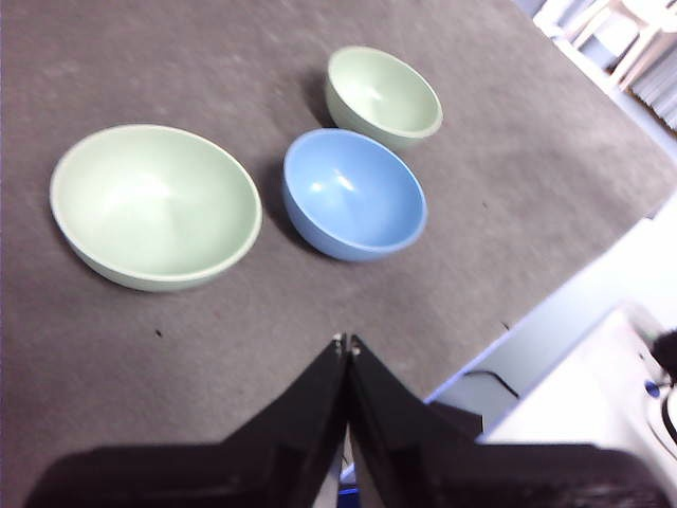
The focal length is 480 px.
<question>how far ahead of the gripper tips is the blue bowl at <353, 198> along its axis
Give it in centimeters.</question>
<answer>36.4 centimeters</answer>
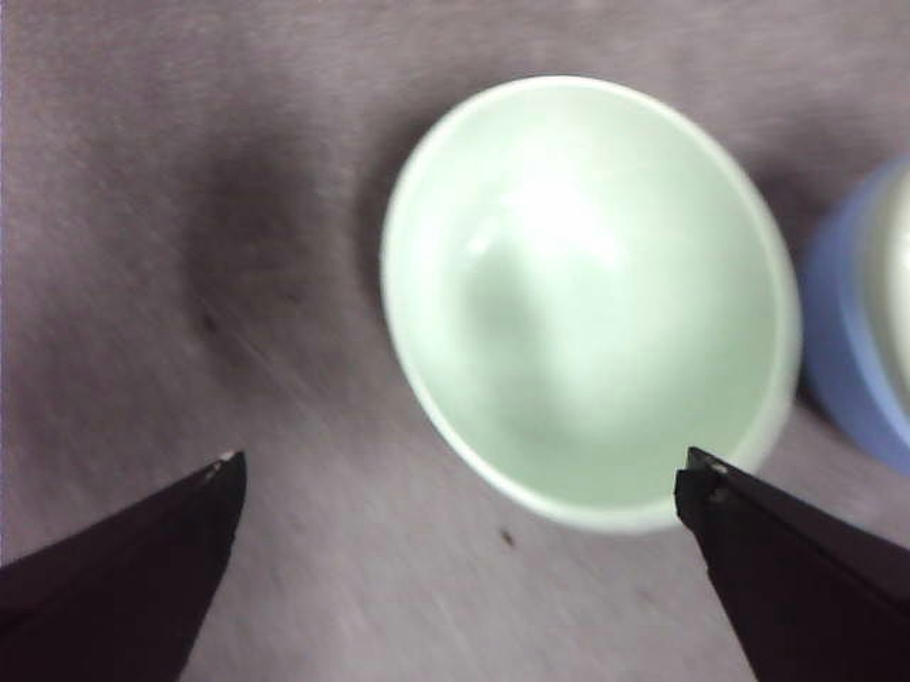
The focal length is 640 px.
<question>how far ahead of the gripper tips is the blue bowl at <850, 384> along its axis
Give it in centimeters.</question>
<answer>10.7 centimeters</answer>
